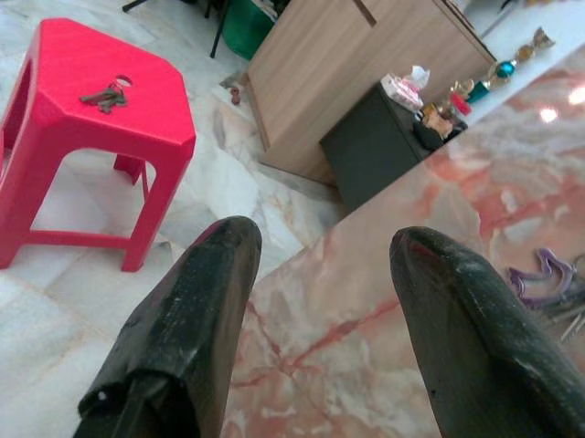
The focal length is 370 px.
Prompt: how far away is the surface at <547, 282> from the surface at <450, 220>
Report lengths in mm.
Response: 111mm

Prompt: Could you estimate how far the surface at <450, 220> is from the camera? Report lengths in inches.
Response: 16.2in

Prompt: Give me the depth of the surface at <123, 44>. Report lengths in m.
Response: 0.749m

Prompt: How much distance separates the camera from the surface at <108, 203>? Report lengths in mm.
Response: 1004mm

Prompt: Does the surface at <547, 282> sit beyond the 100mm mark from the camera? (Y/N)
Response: Y

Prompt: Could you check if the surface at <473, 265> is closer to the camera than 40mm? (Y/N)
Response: N

